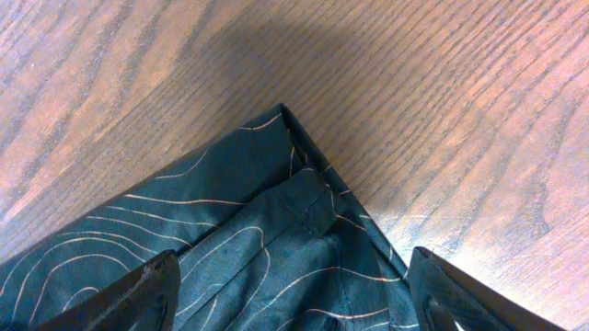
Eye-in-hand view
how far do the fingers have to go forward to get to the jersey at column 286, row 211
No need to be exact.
Around 5cm
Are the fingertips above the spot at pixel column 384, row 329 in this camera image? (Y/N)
Y
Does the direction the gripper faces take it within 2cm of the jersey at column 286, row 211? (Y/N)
Y
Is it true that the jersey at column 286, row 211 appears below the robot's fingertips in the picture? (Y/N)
N
